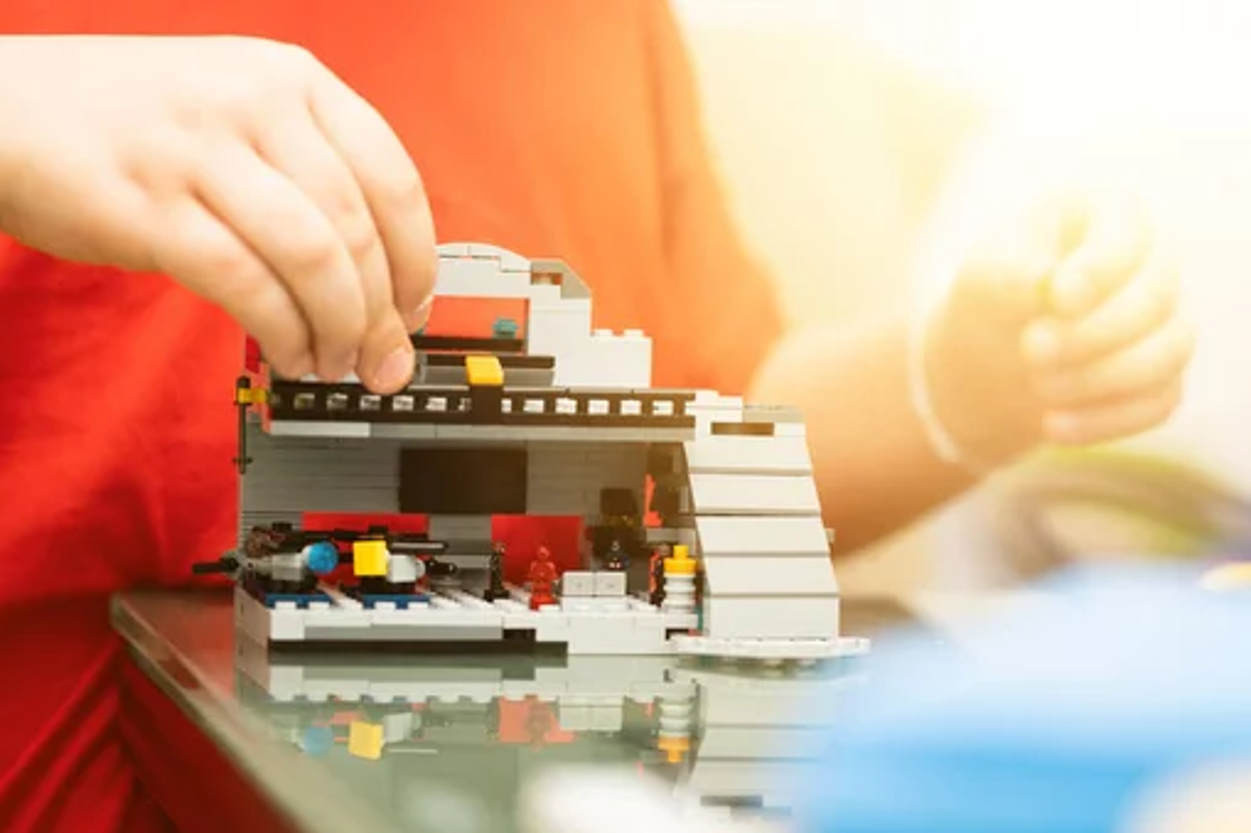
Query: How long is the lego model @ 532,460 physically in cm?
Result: Physically, the lego model @ 532,460 is about 16.2 cm in length.
